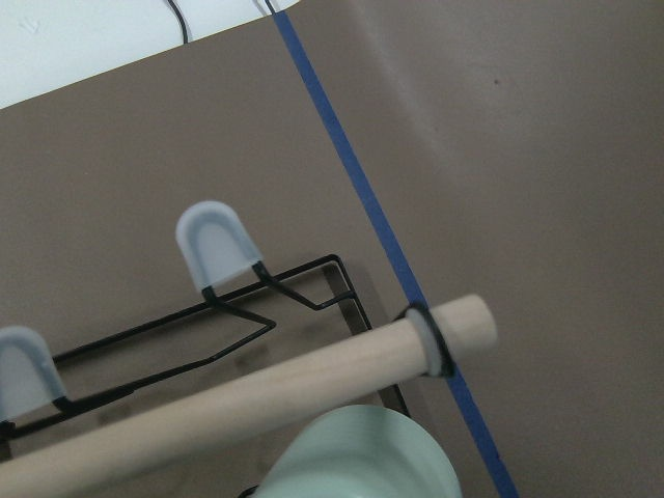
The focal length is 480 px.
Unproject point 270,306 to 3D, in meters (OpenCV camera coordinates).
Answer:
(-0.039, 0.035, 0.301)

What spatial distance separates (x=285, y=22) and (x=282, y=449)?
296mm

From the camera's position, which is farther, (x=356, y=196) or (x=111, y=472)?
(x=356, y=196)

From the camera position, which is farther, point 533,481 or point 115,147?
point 115,147

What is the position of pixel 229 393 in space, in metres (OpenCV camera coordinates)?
(-0.024, 0.034, 0.115)

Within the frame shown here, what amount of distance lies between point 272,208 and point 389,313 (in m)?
0.103

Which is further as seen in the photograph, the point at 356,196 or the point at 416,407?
the point at 356,196

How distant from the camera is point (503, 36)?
35.4 cm

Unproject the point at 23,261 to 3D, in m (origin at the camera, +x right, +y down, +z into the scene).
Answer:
(-0.200, 0.007, 0.311)

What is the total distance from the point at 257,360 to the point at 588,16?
34.5 cm

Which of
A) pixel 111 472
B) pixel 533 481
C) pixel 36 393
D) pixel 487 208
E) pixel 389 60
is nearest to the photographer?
pixel 111 472

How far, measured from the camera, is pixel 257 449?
0.912ft

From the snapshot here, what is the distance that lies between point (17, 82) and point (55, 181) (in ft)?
0.691

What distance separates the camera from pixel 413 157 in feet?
1.079

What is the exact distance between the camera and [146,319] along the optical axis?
30.1 centimetres

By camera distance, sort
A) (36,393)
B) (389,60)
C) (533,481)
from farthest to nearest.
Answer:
(389,60)
(533,481)
(36,393)

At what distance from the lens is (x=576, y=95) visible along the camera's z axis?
1.118ft

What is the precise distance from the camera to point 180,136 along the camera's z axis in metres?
0.334

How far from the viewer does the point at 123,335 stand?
296 mm

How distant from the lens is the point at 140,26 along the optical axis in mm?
478

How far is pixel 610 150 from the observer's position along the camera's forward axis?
0.330 m

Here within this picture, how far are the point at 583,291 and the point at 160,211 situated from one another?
0.278m

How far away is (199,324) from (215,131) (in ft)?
0.438
